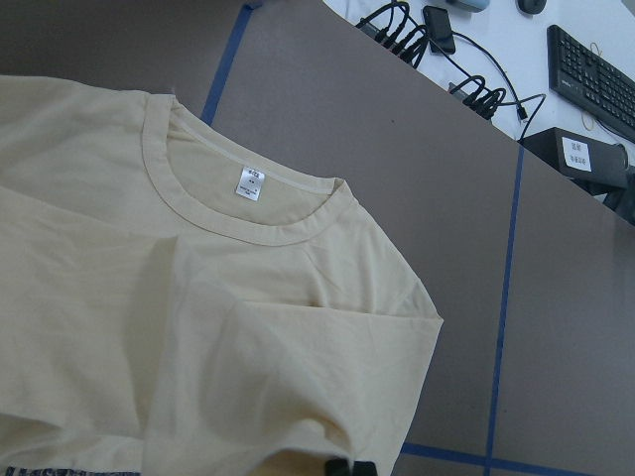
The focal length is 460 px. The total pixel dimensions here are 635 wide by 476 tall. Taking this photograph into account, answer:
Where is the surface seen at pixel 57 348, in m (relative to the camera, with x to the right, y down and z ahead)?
(-0.167, 0.069, 0.295)

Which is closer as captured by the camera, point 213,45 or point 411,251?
point 213,45

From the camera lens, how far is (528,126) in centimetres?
80.3

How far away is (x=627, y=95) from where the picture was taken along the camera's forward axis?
1031 millimetres

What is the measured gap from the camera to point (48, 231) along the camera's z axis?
30.4cm

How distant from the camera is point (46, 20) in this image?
32.4cm

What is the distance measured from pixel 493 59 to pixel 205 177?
632mm

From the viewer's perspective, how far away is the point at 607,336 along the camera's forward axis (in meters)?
0.670

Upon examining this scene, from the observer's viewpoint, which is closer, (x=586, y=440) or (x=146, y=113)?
(x=146, y=113)

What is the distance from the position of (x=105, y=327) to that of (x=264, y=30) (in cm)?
29.1

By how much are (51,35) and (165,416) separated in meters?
0.274

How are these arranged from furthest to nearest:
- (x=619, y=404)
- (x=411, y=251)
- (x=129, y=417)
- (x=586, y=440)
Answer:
(x=619, y=404) → (x=586, y=440) → (x=411, y=251) → (x=129, y=417)

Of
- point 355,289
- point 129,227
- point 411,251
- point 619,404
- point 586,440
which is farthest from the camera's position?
point 619,404

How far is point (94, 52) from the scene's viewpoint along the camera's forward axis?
0.339 m

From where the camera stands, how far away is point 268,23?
0.427 metres

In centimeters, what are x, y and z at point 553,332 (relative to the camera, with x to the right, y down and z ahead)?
(30.4, 11.9, 59.7)

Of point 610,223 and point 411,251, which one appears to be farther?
point 610,223

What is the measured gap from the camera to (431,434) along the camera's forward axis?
461 mm

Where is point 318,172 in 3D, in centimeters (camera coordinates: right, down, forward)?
(0.1, -6.4, 43.3)

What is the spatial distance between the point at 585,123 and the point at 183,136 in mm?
880

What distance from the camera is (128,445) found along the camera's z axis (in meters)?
0.309

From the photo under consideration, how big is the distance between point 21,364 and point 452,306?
39.8 centimetres

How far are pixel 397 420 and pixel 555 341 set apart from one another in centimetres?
29.2
